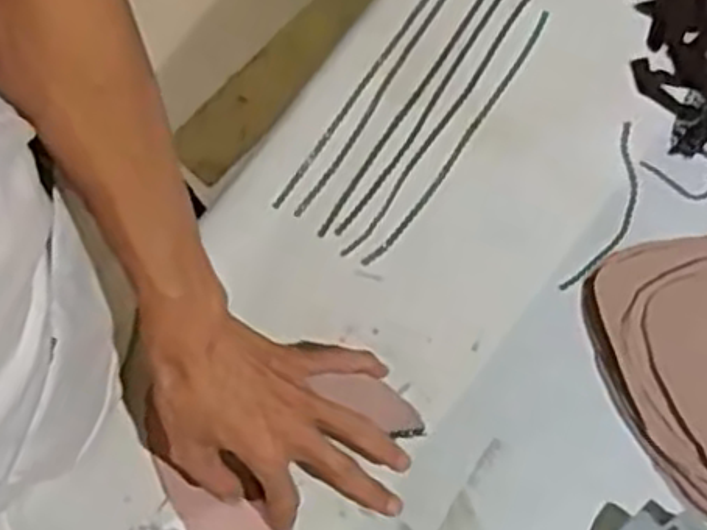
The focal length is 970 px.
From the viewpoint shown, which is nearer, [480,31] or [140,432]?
[140,432]

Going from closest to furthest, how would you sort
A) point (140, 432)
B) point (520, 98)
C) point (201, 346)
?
1. point (201, 346)
2. point (140, 432)
3. point (520, 98)

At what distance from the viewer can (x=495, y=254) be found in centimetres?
69.1

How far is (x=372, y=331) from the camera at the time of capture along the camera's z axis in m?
0.67

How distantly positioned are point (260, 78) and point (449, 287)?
930 mm

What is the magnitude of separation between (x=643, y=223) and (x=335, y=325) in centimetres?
23.4

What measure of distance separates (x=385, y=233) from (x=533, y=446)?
0.18 meters

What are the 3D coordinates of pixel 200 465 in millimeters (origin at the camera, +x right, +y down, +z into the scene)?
(-92, 120, 575)

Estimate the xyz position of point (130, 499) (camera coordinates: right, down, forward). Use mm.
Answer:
(-150, 157, 641)

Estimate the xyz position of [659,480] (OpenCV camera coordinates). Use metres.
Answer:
(0.208, 0.146, 0.661)

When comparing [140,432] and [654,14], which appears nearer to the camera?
[140,432]

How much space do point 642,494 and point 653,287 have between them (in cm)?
14.3

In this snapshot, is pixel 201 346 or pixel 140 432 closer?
pixel 201 346

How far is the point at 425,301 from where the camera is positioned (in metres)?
0.68

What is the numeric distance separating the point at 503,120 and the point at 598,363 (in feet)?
0.61

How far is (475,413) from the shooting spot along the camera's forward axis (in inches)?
26.31

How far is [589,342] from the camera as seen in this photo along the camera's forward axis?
0.68 meters

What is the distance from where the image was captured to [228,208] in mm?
667

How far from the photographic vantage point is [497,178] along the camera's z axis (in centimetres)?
70.3

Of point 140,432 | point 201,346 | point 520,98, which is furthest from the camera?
point 520,98

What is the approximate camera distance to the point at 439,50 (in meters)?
0.72

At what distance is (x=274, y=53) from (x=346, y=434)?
106.3 centimetres

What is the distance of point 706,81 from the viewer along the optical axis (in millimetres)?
720
